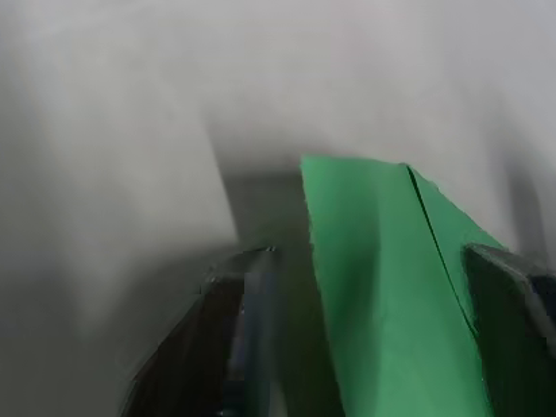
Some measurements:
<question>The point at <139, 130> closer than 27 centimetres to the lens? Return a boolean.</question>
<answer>True</answer>
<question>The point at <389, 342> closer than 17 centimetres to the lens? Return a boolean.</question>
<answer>True</answer>
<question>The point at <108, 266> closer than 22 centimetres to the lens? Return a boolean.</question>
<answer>True</answer>
